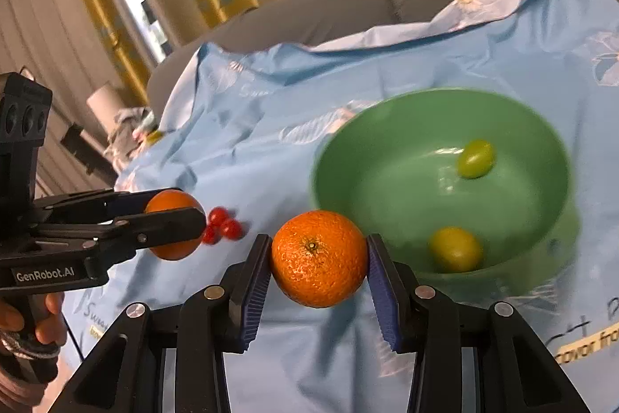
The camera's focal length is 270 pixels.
Turning the image 90 degrees clockwise, in which half would the green fruit at (476,159) land, bottom or top? Format: JSON

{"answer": "bottom"}

If the image is covered over from the top downward, is the smaller orange at (319,251) hidden before the green fruit at (476,159)? Format: JSON

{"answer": "no"}

From the camera's view, which way should the green fruit at (476,159) be slid if it is meant to get closer to the smaller orange at (319,251) sideways: right or left? Format: JSON

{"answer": "left"}

If the camera were focused on the green fruit at (476,159), would switching to the smaller orange at (319,251) mean focusing nearer? Format: JSON

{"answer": "yes"}

Is the claim 'the green fruit at (476,159) is nearer the camera than the smaller orange at (319,251)' true? Format: JSON

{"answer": "no"}

